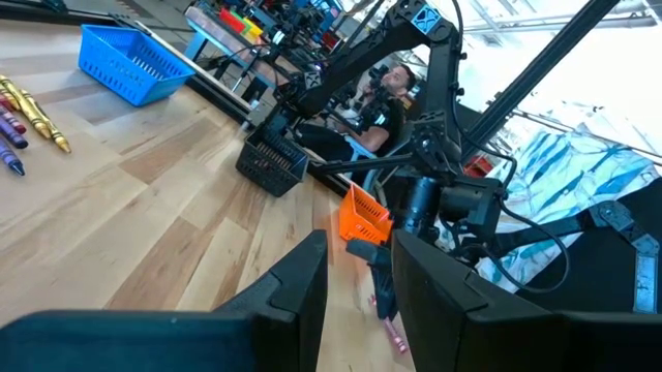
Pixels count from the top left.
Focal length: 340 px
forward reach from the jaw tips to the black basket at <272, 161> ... 0.411 m
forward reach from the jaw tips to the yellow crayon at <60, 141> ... 0.223 m
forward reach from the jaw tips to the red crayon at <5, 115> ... 0.210 m
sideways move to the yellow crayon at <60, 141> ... Left by 0.278 m
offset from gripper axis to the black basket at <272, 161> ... Left by 0.107 m / down by 0.084 m
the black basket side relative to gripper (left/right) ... Left
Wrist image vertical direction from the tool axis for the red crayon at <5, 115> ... Up
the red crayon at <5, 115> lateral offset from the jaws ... Left by 0.310 m
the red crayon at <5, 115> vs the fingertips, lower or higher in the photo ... Higher
